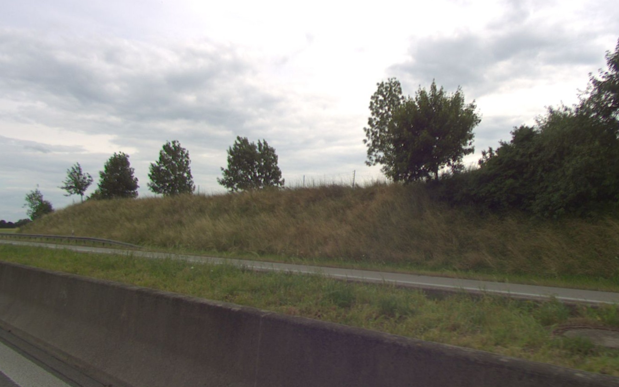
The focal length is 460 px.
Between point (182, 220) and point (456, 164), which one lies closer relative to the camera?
point (456, 164)

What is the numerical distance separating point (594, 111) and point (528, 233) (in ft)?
18.5

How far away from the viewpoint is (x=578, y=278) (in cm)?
1576

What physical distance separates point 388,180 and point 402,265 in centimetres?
1061

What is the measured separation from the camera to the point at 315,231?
28111 mm

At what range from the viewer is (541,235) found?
742 inches

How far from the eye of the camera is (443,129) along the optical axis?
79.6 ft

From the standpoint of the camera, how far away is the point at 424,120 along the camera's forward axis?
2521 cm

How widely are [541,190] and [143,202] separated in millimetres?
43775

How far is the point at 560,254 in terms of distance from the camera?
57.1 ft

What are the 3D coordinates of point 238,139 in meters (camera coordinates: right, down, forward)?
(-6.89, -5.11, 45.59)

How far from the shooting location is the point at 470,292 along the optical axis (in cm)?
1119

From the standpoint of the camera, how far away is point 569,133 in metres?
18.7

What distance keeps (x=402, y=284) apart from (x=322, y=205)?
717 inches

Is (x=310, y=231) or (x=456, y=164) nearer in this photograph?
(x=456, y=164)

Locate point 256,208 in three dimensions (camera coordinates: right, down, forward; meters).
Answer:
(-4.12, 1.19, 36.07)

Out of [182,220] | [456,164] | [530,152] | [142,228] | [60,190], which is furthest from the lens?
[60,190]

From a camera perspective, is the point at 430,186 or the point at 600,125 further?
the point at 430,186

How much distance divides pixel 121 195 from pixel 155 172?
1512 centimetres

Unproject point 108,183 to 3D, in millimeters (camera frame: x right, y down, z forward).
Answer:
(-28411, -1282, 67144)

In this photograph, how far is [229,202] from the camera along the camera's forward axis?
1592 inches

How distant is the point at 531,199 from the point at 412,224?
5776mm

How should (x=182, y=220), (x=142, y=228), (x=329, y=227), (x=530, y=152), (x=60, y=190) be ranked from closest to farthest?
(x=530, y=152)
(x=329, y=227)
(x=182, y=220)
(x=142, y=228)
(x=60, y=190)
